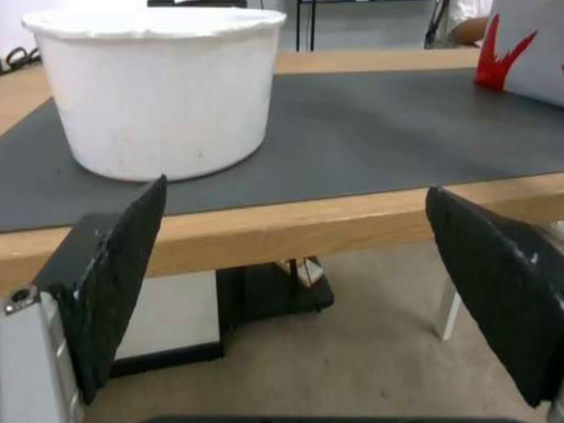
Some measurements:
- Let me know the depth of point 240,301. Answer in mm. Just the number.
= 1274
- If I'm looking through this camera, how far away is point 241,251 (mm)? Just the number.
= 263
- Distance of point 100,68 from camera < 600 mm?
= yes
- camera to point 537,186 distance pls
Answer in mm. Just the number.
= 306
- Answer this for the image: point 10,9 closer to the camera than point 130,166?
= no
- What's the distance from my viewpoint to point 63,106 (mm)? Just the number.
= 261
